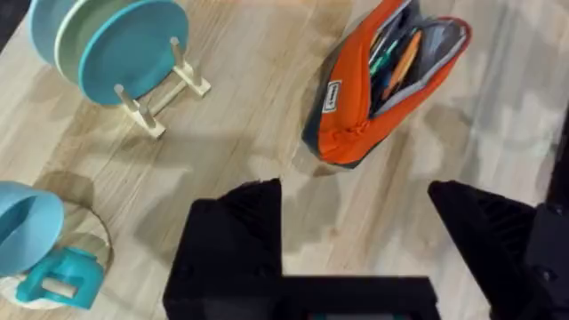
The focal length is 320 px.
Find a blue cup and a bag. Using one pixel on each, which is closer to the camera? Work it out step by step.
Blue cup: pixel (32, 235), depth ~ 22.7 cm
Bag: pixel (351, 98), depth ~ 32.3 cm
Compare the depths: 22.7 < 32.3
Answer: blue cup
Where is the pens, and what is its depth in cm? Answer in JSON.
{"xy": [387, 59], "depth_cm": 39.2}
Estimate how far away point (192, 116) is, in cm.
36.3
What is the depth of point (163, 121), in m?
0.35
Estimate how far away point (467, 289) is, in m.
0.43
